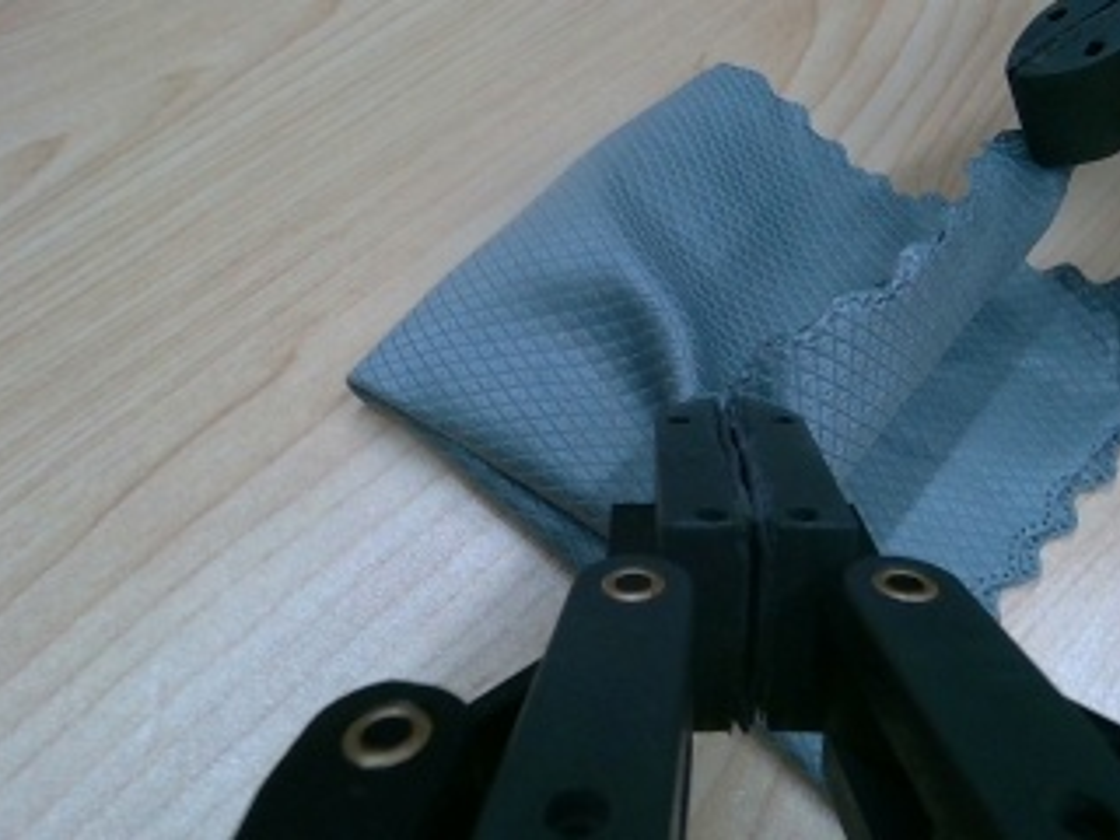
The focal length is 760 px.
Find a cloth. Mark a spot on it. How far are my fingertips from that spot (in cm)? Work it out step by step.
Where the fingertips would meet: at (712, 471), depth ≈ 11.4 cm
Cloth: at (642, 316), depth ≈ 13.8 cm
Ahead = object depth - fingertip depth = 13.8 - 11.4 = 2.4 cm
Right of the fingertips ≈ -1.1 cm
Down from the fingertips ≈ -2.6 cm
Distance = sqrt(ahead^2 + right^2 + down^2) = sqrt(2.4^2 + (-1.1)^2 + (-2.6)^2) = 3.7 cm
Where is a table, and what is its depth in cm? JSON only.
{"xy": [169, 351], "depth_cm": 15.5}
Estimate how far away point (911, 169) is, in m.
0.19
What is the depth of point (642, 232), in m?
0.16
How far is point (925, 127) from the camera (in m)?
0.20
